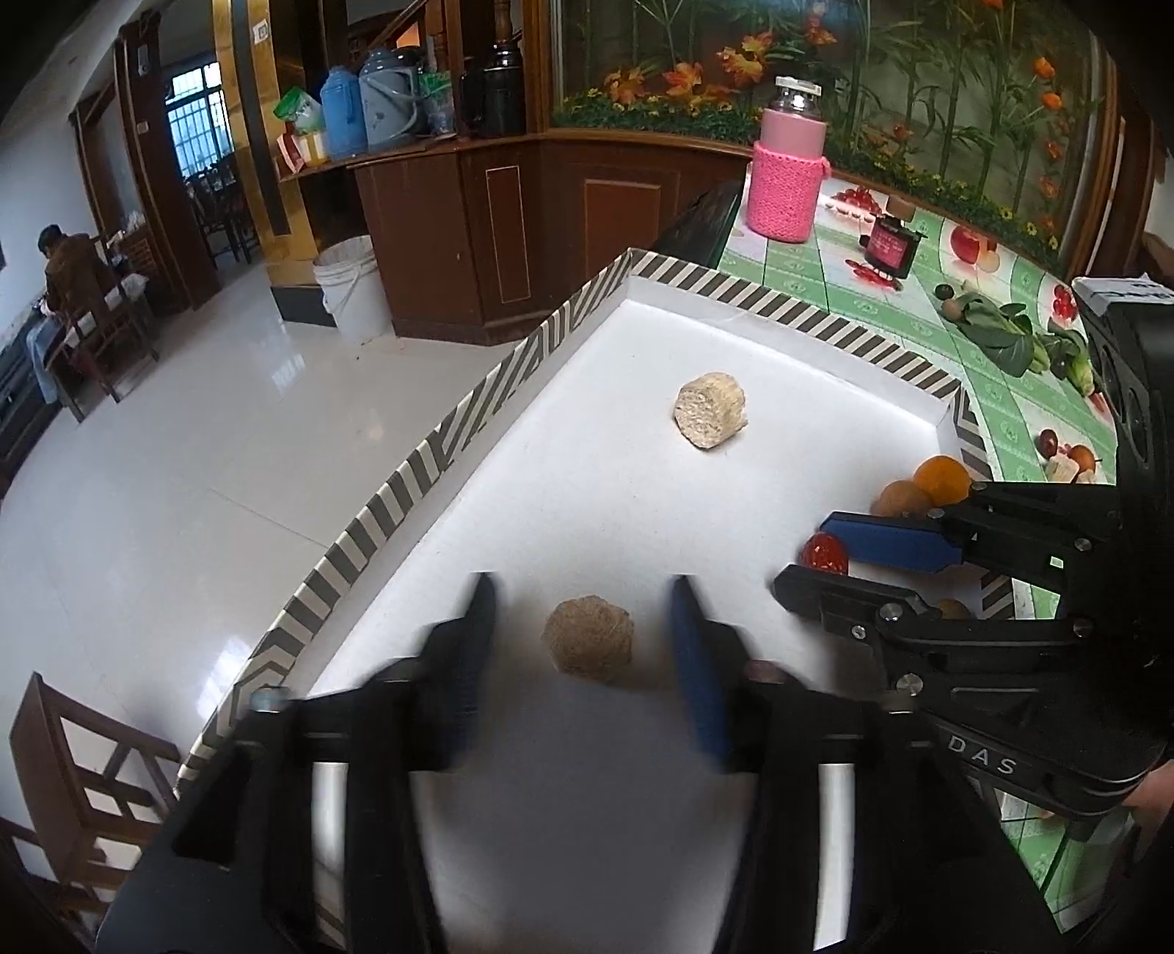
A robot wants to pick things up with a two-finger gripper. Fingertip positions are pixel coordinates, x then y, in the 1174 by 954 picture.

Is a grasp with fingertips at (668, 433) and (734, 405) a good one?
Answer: Yes

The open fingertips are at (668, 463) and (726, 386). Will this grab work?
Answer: Yes

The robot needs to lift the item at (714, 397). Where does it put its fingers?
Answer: [[651, 377], [770, 478]]

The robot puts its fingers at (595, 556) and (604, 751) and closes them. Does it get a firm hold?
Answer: Yes

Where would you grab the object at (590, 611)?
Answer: [[582, 713], [587, 590]]

